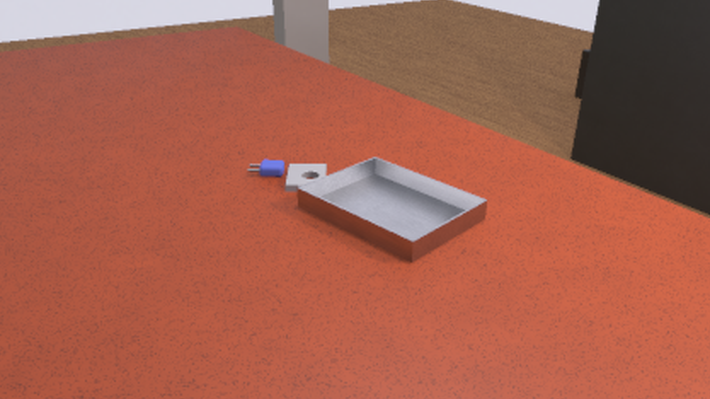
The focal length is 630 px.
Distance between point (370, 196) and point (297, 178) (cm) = 12
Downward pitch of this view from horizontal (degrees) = 27
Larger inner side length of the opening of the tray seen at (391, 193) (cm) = 21
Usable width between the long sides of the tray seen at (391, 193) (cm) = 15
